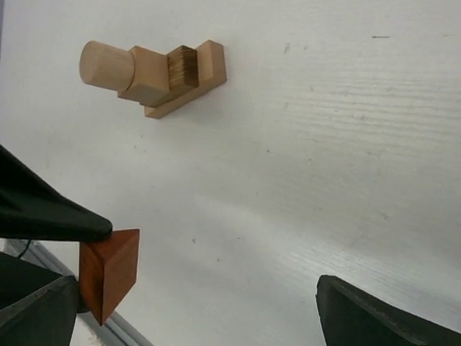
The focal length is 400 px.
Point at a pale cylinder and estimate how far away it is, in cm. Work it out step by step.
Pixel: (106, 66)
Edges: (80, 59), (133, 74)
Apparent size = sqrt((133 - 80)**2 + (74 - 59)**2) = 55 px
Real size ~ 3.7 cm
Distance = focal length * real size / apparent size = 400 * 3.7 / 55 = 26.9 cm
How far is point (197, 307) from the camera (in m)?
0.32
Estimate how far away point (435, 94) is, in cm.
19.1
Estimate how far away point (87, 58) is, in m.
0.27
